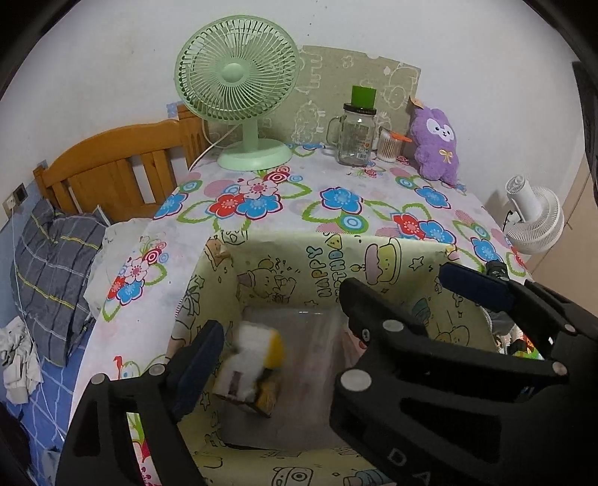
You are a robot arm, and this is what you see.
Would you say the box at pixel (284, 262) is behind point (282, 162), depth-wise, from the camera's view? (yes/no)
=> No.
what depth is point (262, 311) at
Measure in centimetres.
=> 21 cm.
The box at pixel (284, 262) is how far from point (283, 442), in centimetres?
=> 14 cm.
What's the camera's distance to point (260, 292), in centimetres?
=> 20 cm.
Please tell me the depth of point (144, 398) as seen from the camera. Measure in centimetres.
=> 5 cm.
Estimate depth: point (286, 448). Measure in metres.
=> 0.13 m.
